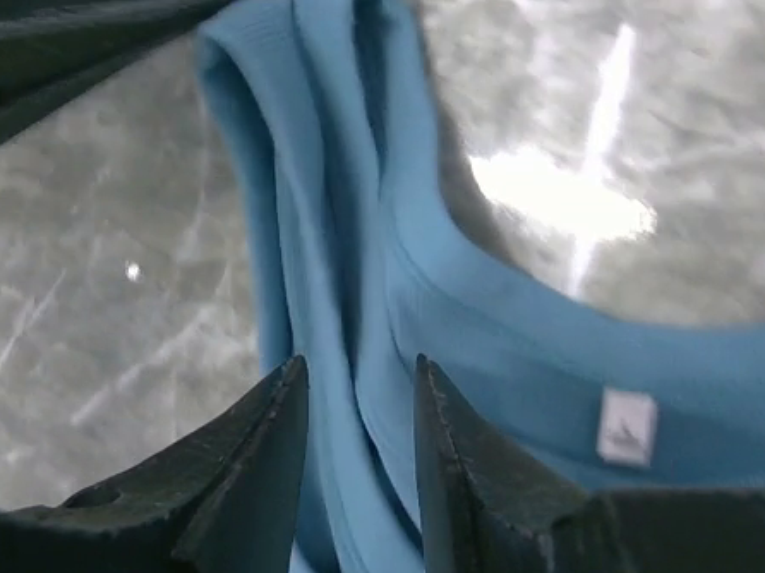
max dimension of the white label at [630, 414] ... 1.7cm
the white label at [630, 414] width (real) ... 1.2cm
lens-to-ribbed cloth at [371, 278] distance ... 17.9cm
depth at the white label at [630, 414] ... 16.3cm
